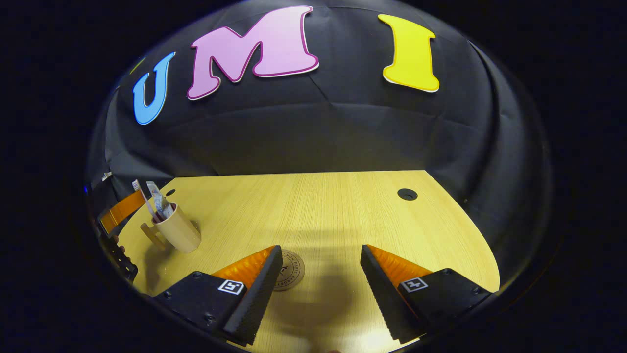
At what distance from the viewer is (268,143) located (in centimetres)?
41.4

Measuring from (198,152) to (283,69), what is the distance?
0.416m

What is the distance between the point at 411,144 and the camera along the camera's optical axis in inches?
15.10

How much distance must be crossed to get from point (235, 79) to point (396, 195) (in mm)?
515

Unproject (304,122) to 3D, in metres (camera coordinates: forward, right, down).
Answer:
(0.368, -0.025, -0.166)

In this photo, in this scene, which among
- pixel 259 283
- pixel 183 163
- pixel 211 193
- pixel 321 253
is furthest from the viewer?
pixel 183 163

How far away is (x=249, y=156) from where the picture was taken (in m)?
0.450

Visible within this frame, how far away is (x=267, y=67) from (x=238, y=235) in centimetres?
42.7

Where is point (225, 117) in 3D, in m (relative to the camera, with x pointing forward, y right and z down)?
(0.349, -0.245, -0.196)

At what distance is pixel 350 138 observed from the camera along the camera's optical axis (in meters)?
0.393

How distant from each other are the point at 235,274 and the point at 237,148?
1.409 ft

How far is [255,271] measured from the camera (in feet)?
0.307

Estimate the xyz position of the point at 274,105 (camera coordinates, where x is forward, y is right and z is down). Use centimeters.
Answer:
(33.4, -9.9, -20.9)

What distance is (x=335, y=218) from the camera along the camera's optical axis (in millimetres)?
311

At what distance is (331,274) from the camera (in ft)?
0.652

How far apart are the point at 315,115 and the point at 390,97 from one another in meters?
0.198

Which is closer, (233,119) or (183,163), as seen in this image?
(233,119)

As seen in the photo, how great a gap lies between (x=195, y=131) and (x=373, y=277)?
0.570 m

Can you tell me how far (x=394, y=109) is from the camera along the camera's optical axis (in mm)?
323

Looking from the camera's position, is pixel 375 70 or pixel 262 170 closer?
pixel 375 70

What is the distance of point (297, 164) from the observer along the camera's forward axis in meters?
0.468

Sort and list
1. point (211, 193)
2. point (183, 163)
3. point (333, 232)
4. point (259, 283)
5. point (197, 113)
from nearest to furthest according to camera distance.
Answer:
point (259, 283), point (333, 232), point (197, 113), point (211, 193), point (183, 163)

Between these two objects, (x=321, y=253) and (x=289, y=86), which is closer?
(x=321, y=253)
